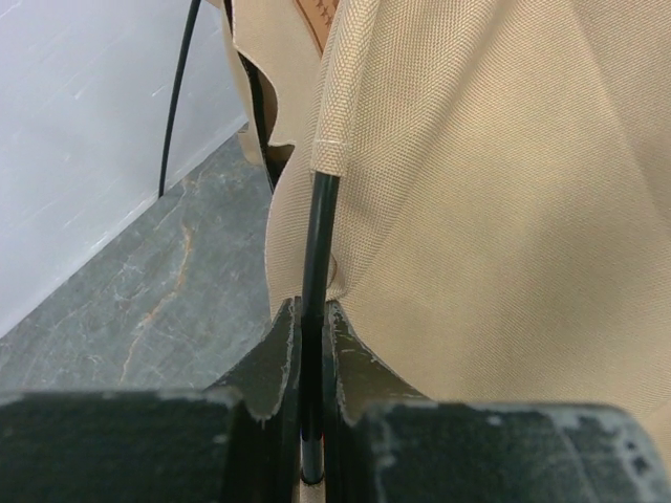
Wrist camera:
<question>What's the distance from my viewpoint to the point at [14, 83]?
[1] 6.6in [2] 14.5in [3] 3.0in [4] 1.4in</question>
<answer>2</answer>
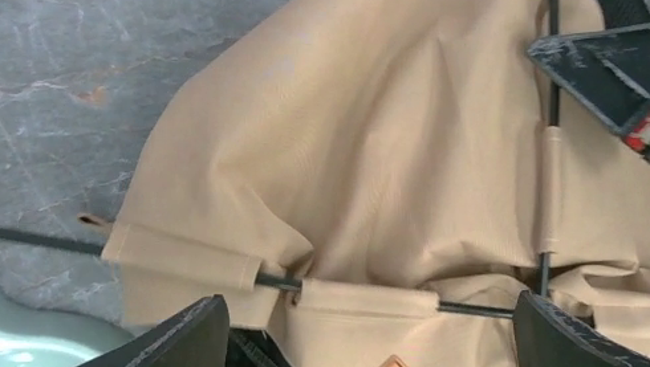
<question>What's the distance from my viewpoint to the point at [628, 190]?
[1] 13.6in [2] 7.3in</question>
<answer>1</answer>
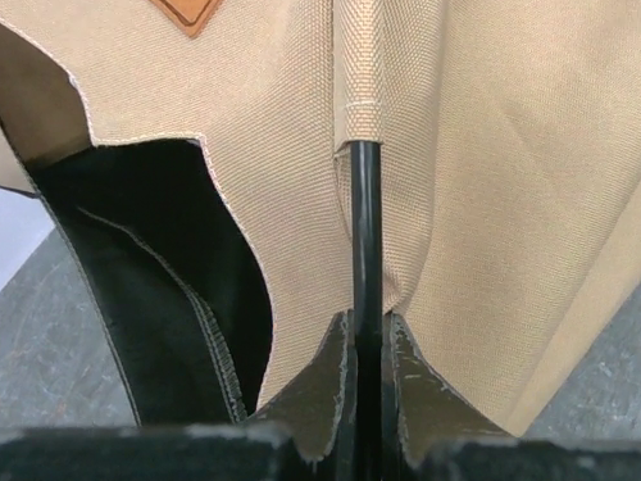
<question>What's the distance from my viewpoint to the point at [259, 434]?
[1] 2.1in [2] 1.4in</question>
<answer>2</answer>
